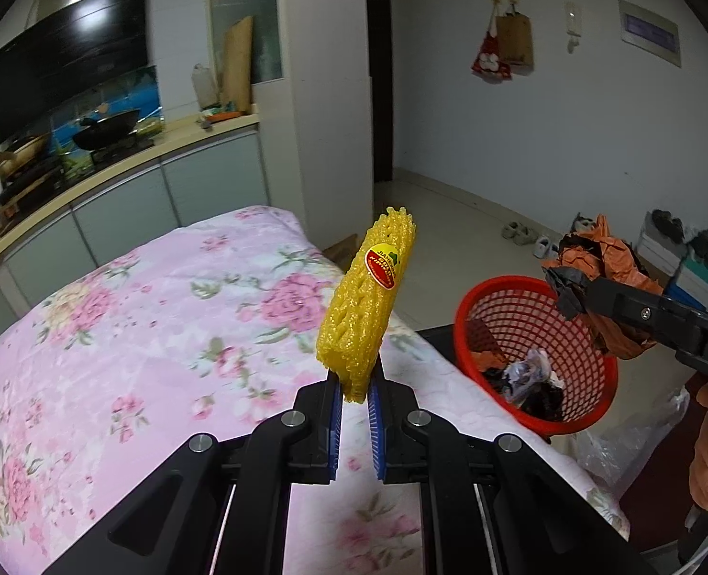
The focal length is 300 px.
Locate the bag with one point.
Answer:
(605,269)

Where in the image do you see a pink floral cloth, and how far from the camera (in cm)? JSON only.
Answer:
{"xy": [136, 331], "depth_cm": 25.5}

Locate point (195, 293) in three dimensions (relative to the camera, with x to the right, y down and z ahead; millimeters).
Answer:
(-177, 7, 296)

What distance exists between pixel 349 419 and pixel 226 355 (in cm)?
12.0

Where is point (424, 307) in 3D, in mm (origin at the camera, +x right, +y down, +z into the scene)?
(297, 84, 1228)

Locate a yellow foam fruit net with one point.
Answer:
(366, 307)

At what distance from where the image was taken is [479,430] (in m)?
0.177

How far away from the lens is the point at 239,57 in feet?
2.543

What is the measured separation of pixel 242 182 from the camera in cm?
102.7

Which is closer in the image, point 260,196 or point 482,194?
point 260,196

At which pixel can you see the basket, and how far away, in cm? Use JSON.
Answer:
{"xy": [533, 350], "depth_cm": 31.5}

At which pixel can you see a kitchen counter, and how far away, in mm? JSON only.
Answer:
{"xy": [133, 161], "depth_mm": 703}

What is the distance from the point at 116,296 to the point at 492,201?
2.121 meters

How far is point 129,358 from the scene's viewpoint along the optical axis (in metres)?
0.229

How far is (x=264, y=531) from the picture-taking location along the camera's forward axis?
0.040m

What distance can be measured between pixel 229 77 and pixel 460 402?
50.51 inches

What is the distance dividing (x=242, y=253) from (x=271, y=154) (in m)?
0.765

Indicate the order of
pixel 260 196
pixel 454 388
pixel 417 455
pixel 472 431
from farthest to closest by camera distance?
pixel 260 196 > pixel 454 388 > pixel 472 431 > pixel 417 455

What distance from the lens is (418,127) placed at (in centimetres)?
198.1

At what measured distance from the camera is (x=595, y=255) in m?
0.127

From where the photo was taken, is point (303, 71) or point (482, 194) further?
point (482, 194)

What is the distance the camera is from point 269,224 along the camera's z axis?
0.419 m
